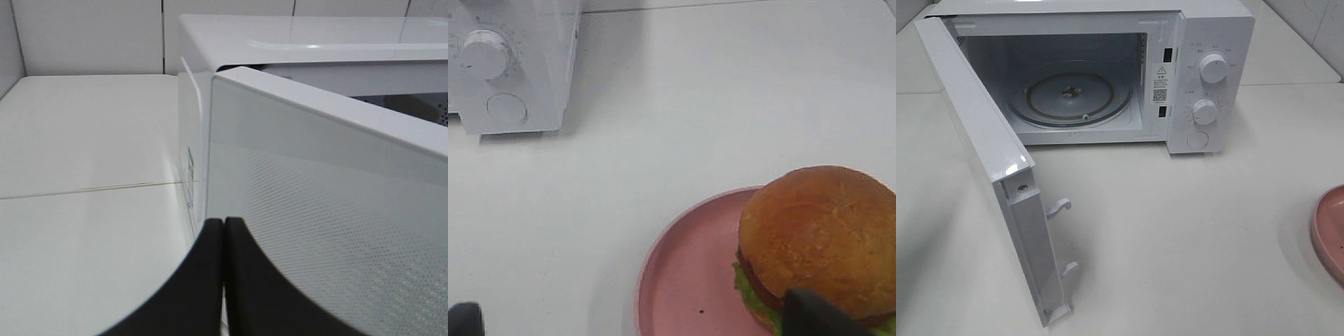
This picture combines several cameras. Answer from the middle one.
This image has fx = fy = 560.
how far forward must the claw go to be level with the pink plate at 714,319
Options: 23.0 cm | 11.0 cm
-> 23.0 cm
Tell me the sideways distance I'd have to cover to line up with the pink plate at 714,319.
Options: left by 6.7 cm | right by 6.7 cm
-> right by 6.7 cm
